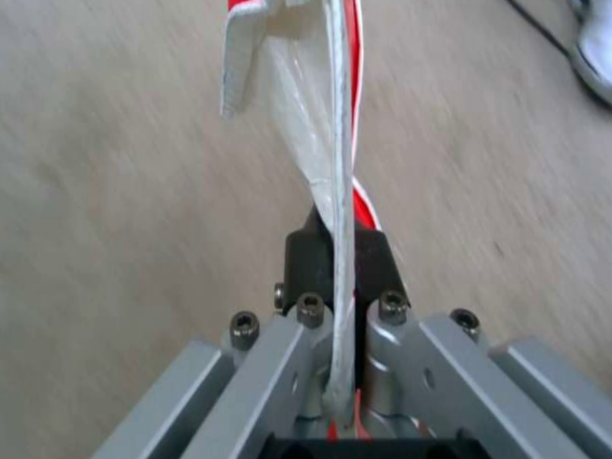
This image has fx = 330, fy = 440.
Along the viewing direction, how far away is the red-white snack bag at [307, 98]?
The depth is 12.5 centimetres.
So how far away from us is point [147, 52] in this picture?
Point [147, 52] sits about 30.8 centimetres away.
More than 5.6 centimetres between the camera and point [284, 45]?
yes
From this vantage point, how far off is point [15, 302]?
I'd say 21.3 centimetres.
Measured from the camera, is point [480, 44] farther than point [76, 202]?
yes
